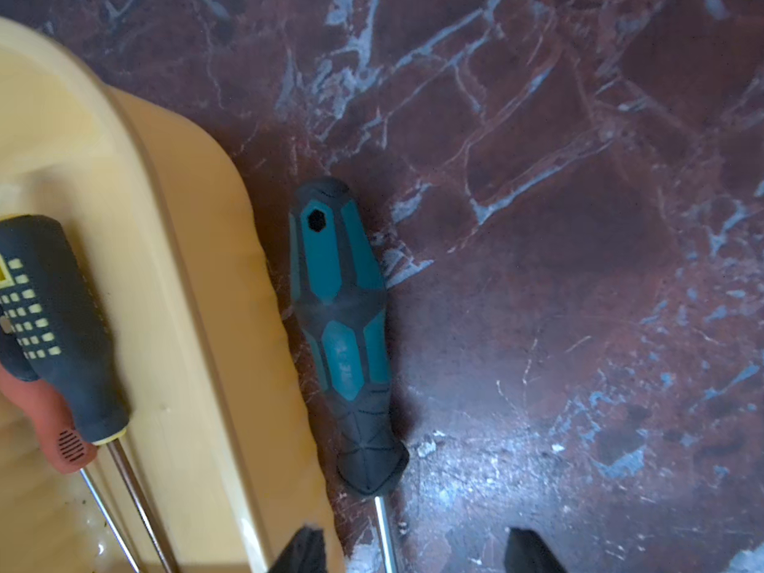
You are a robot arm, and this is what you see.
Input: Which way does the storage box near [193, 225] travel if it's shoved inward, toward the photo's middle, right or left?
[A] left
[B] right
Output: B
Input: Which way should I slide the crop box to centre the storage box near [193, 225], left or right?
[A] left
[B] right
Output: A
